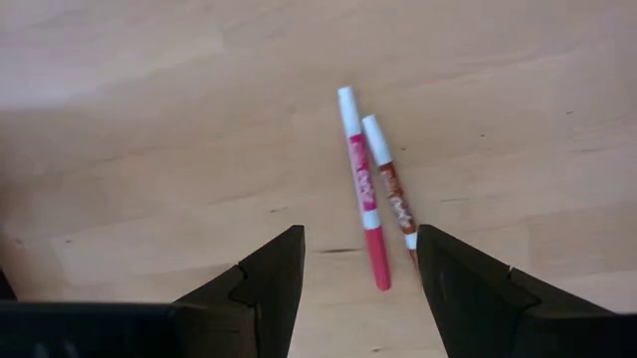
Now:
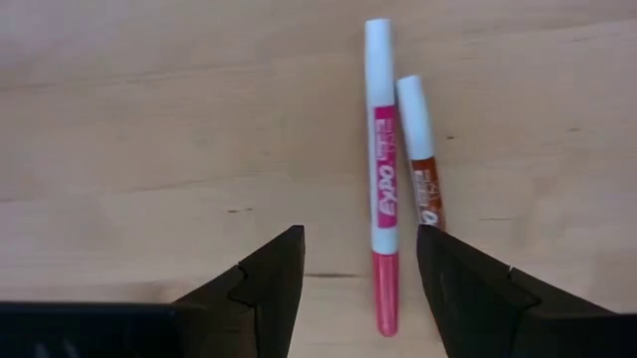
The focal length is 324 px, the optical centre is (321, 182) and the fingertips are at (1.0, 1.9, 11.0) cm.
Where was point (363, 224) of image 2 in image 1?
[354, 210]
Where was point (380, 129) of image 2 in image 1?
[355, 149]
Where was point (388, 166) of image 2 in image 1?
[363, 171]
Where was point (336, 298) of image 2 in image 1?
[345, 268]
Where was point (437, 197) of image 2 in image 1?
[398, 187]
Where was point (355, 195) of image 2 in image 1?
[346, 192]
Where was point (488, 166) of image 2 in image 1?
[431, 164]
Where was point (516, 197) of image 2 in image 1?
[454, 183]
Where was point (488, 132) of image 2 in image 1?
[426, 143]
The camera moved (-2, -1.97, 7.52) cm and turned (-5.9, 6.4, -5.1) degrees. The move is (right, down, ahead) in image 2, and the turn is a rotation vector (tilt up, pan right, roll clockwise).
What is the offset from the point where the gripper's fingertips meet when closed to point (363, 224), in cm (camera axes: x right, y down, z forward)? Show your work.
Same point in image 1: (354, 210)
Lens distortion: small
Without the rotation = (354, 210) rotated by (5.9, -6.4, 5.1) degrees = (317, 178)
Disparity in x = 317 − 363 = -46 px
Pixels from centre = 317 − 321 = -4 px
Depth = (focal length × move right − pixels from centre × move ahead) ÷ disparity = (324 × (-2) − (-4) × 7.52) ÷ (-46) = (-648 − (-30.08)) ÷ (-46) = -617.92 ÷ (-46) = 13.4 cm
Right of the camera = (x − centre x) × depth ÷ focal length = (363 − 321) × 13.4 ÷ 324 = 1.7 cm
Down from the camera = (y − centre y) × depth ÷ focal length = (224 − 182) × 13.4 ÷ 324 = 1.7 cm
Offset = (right, down, depth) − fingertips = (1.7, 1.7, 13.4) − (1.0, 1.9, 11.0) = (0.7, -0.2, 2.4) cm
Between the fingers? no
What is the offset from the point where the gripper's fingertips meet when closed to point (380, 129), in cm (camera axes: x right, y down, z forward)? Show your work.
Same point in image 1: (355, 149)
Lens distortion: small
Without the rotation = (355, 149) rotated by (5.9, -6.4, 5.1) degrees = (323, 117)
Disparity in x = 323 − 380 = -57 px
Pixels from centre = 323 − 321 = 2 px
Depth = (focal length × move right − pixels from centre × move ahead) ÷ disparity = (324 × (-2) − 2 × 7.52) ÷ (-57) = (-648 − 15.04) ÷ (-57) = -663.04 ÷ (-57) = 11.6 cm
Right of the camera = (x − centre x) × depth ÷ focal length = (380 − 321) × 11.6 ÷ 324 = 2.1 cm
Down from the camera = (y − centre y) × depth ÷ focal length = (129 − 182) × 11.6 ÷ 324 = -1.9 cm
Offset = (right, down, depth) − fingertips = (2.1, -1.9, 11.6) − (1.0, 1.9, 11.0) = (1.1, -3.8, 0.6) cm
Between the fingers? no
